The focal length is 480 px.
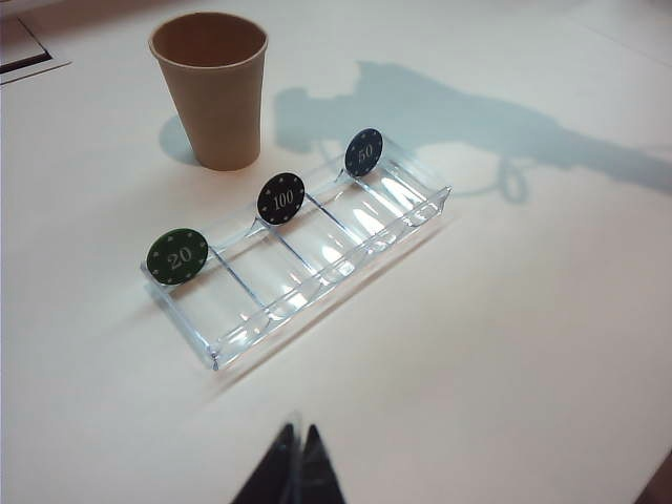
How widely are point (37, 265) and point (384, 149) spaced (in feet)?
0.872

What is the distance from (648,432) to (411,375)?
0.437ft

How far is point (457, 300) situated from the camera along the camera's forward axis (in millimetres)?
311

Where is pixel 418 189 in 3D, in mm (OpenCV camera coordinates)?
(58, -50, 373)

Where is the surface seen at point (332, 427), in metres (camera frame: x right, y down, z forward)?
(-0.007, 0.093, 0.254)

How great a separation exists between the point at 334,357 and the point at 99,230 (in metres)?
0.185

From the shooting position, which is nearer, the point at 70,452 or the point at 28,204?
the point at 70,452

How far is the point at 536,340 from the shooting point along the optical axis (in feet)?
0.970

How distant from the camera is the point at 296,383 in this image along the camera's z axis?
26.8cm

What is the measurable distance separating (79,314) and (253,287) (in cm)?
10.3

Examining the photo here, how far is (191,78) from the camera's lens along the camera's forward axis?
0.985 ft

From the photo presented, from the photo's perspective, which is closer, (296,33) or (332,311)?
(332,311)

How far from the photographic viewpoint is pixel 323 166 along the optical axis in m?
0.381

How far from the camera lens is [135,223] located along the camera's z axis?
334mm

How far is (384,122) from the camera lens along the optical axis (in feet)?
1.390

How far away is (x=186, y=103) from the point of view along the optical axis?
32.4 centimetres

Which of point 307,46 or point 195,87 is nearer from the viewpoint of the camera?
point 195,87

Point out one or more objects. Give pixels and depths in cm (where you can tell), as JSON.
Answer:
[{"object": "tan paper cup", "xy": [213, 88], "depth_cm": 30.7}, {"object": "clear plastic rack", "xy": [314, 273]}]
